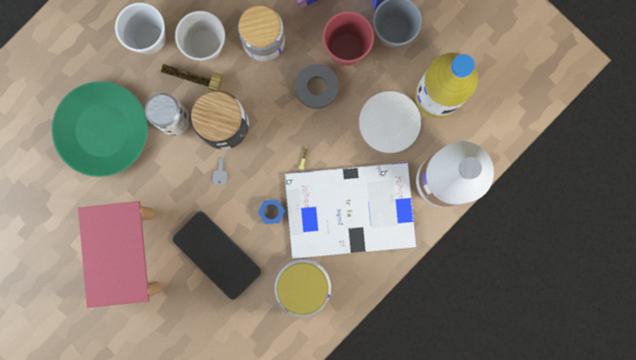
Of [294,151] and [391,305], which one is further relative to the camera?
[391,305]

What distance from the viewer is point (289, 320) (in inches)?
65.68

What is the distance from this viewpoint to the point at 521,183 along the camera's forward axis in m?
2.553

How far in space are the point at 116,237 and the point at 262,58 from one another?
1.232 feet

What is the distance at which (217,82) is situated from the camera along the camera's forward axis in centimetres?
165.2

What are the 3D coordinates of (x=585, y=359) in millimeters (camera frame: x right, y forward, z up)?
(664, 2528, -446)

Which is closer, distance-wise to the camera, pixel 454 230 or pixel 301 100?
pixel 301 100

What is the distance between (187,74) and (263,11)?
0.184 meters

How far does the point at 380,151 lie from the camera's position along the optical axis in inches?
66.14

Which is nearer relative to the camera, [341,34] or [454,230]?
[341,34]

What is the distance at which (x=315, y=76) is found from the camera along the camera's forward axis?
1.672 meters

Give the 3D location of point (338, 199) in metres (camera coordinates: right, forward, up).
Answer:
(0.034, 1.668, -0.033)

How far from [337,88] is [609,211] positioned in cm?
114.5

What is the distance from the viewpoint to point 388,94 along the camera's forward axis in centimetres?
168.5

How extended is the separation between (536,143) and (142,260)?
1.323 meters

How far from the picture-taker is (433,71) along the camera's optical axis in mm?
1487

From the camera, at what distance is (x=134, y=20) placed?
65.37 inches
